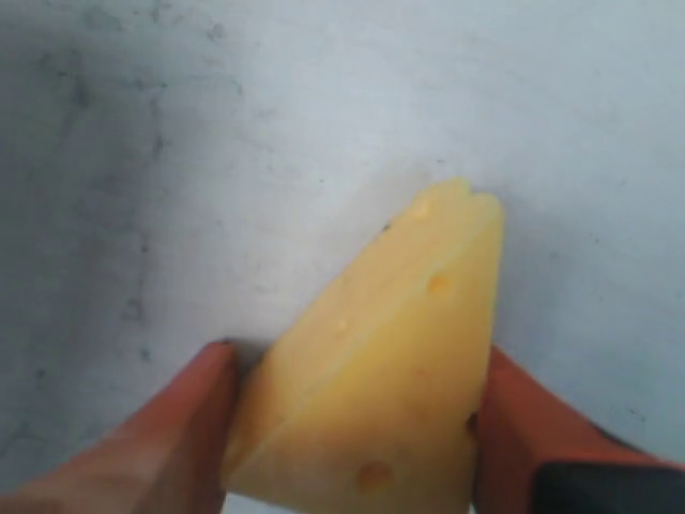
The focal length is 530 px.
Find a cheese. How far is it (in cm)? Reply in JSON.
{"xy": [358, 406], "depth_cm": 9.2}
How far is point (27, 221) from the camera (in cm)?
10.9
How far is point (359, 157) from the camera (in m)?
0.12
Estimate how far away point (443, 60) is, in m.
0.11
